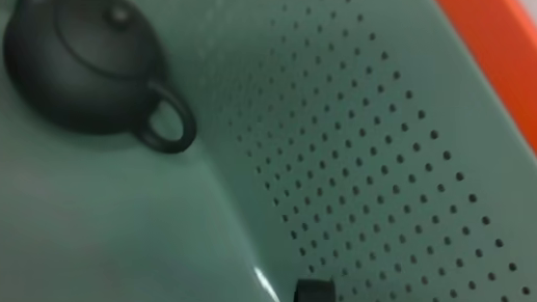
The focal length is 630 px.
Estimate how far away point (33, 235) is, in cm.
28.1
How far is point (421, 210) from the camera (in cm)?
27.3
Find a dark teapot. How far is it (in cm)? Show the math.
Position in the image: (83, 56)
Endpoints: (78, 131), (126, 0)
Apparent span = sqrt((126 - 78)^2 + (131 - 0)^2) = 140 px
Physical span: about 6.9 cm
Distance = focal length * physical span / apparent span = 630 * 6.9 / 140 = 31.1 cm
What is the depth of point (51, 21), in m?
0.291
